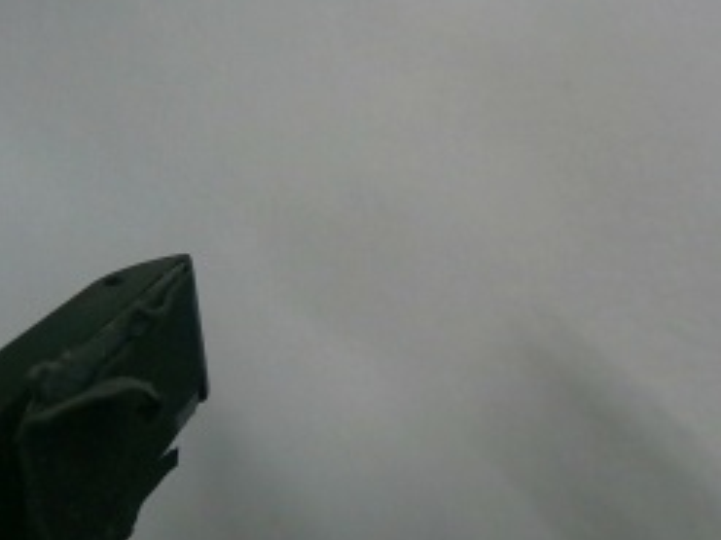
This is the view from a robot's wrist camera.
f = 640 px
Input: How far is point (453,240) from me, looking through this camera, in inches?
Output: 6.4 in
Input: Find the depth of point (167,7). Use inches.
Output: 8.1 in
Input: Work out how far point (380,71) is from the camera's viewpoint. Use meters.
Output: 0.184 m
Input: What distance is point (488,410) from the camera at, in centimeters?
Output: 14.7 cm
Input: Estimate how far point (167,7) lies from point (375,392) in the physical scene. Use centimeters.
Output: 13.9 cm
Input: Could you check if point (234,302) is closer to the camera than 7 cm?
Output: no
